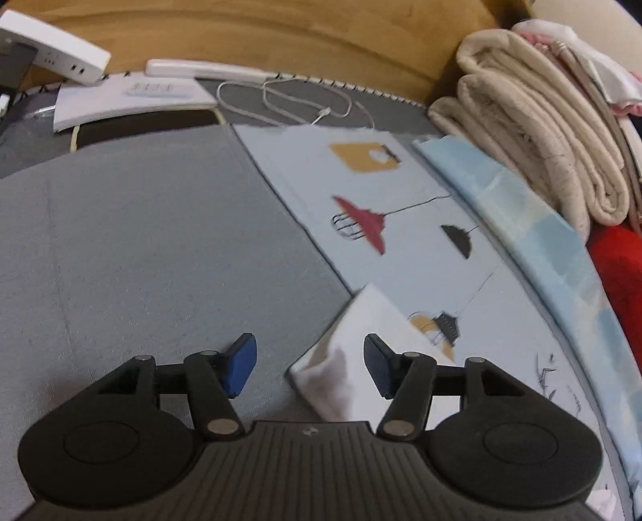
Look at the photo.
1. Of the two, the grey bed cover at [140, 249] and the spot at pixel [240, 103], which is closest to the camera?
the grey bed cover at [140, 249]
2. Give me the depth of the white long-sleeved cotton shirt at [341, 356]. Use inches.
approximately 8.5 in
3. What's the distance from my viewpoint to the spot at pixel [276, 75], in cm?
approximately 49.1 cm
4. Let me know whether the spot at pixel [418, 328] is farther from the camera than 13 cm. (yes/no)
yes
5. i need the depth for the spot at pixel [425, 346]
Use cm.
approximately 25.5 cm
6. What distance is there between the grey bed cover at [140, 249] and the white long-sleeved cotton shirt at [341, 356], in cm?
approximately 17.3 cm
